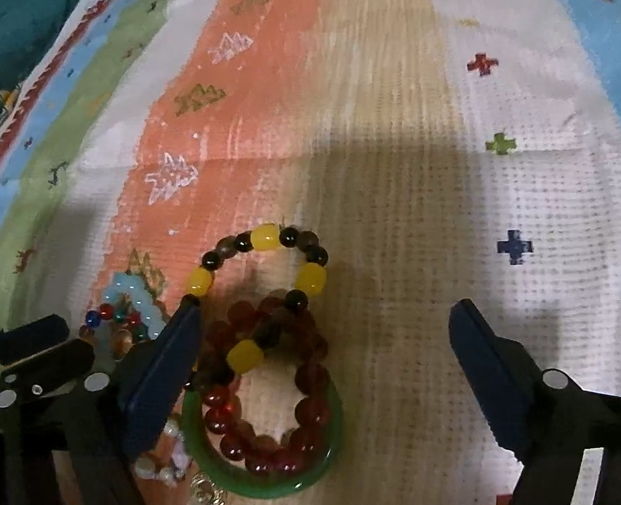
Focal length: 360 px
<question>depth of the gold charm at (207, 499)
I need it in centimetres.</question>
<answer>About 13.2 centimetres</answer>
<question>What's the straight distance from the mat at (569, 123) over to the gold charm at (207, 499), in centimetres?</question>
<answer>About 25.6 centimetres</answer>
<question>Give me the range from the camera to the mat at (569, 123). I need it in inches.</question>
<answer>About 5.7 inches</answer>
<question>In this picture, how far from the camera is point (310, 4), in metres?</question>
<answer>About 0.250 metres</answer>
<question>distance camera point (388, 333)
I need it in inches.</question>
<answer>About 5.6 inches</answer>
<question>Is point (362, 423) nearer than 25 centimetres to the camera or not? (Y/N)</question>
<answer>Y</answer>
